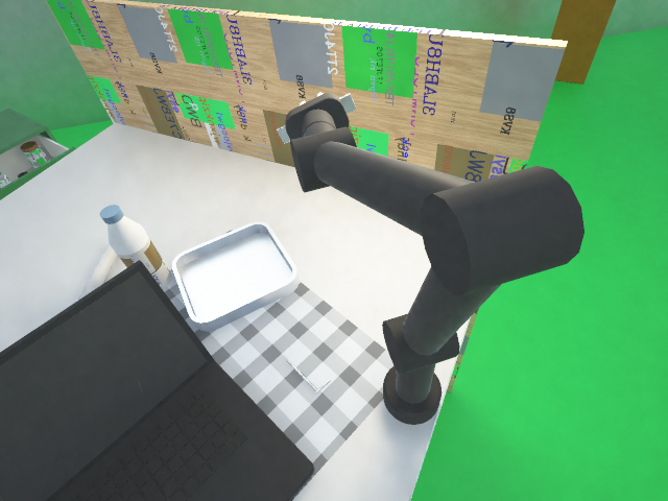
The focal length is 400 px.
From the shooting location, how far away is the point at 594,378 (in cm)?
139.3

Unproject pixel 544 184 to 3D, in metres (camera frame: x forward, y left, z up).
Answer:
(0.209, -0.110, 0.035)

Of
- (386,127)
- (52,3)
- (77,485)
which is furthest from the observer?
(52,3)

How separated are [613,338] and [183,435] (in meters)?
1.557

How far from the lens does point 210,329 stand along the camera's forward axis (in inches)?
25.97

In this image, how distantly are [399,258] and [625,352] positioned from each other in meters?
1.225

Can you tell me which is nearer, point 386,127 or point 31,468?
point 31,468

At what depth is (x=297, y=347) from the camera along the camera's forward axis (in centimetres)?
63.1

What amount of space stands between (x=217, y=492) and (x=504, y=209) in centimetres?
49.0

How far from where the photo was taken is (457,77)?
626 mm

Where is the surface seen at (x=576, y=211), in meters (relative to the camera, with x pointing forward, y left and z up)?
(0.204, -0.124, 0.020)

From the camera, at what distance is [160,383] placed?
1.839 ft

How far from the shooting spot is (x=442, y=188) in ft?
0.811

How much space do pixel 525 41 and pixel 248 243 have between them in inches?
22.16

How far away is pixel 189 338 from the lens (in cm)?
57.1

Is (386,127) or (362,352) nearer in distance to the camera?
(362,352)

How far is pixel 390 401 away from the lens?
0.528 metres
